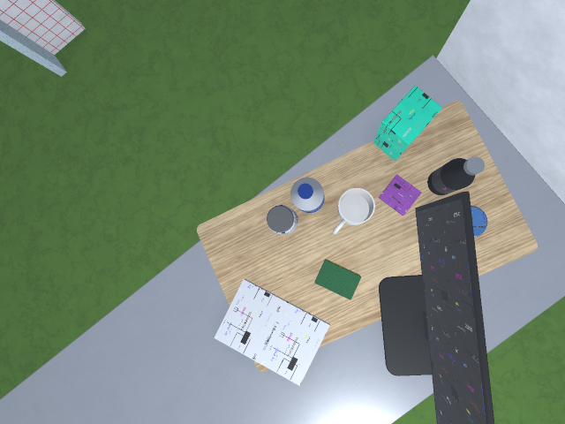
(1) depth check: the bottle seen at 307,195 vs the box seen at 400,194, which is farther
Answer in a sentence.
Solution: The box is further.
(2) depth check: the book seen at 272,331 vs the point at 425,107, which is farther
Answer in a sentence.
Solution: The book seen at 272,331 is further.
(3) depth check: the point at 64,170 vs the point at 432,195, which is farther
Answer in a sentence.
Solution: The point at 64,170 is further.
